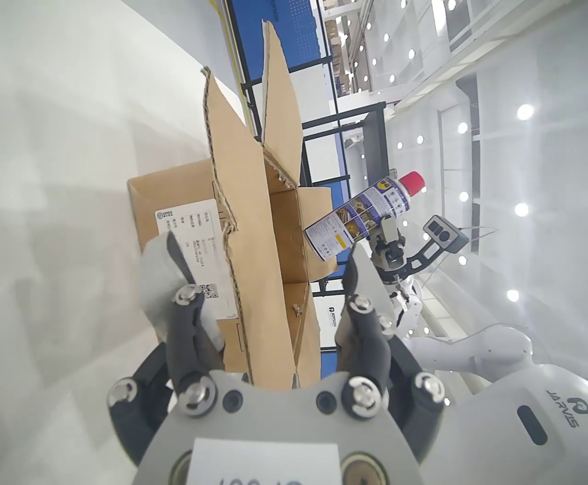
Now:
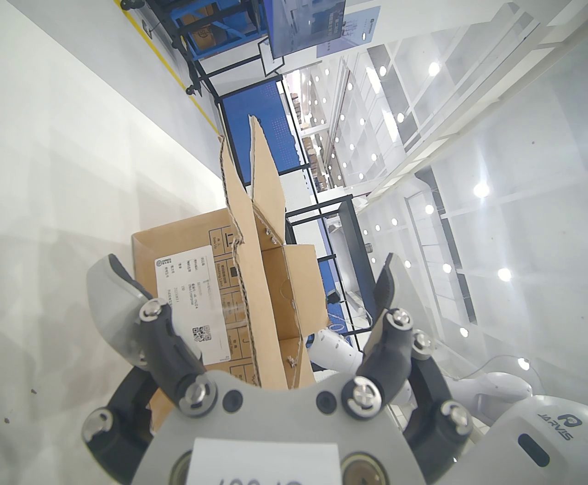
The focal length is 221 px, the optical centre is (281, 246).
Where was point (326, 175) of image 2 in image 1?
[350, 75]
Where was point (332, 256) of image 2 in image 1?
[346, 177]
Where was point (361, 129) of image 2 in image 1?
[401, 14]
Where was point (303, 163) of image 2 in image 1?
[324, 56]
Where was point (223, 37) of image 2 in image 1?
out of view
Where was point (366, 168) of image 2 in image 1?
[399, 68]
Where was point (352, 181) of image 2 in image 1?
[380, 84]
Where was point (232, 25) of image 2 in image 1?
out of view
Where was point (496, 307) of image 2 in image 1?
[503, 241]
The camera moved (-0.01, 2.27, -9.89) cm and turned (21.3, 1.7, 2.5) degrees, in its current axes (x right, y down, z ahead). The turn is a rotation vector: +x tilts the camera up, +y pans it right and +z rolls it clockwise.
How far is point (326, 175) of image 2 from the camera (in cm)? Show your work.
In image 1: (350, 75)
Lens distortion: too large to triangulate
Depth by eye ≈ 641.7 cm
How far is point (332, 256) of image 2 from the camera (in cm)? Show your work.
In image 1: (346, 177)
Lens distortion: small
Corrected for the turn = (346, 177) rotated by (-21.3, -1.7, -2.5) degrees = (335, 259)
Shift in x = 335 - 332 = 3 px, too small to triangulate
Depth by eye ≈ 307.4 cm
